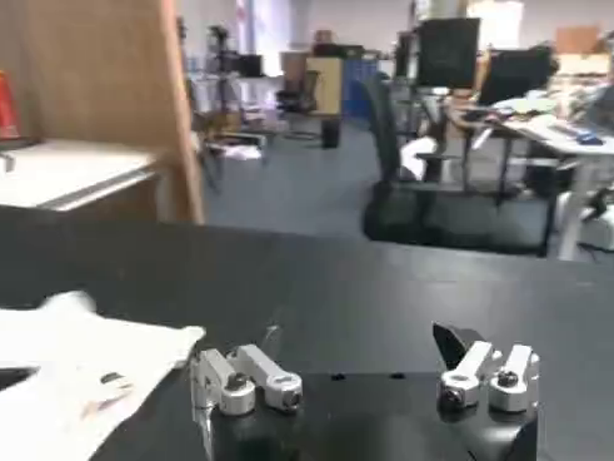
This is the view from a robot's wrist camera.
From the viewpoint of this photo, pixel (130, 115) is 1.5 m away.
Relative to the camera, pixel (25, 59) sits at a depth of 1.5 m.
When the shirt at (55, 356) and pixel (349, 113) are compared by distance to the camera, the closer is the shirt at (55, 356).
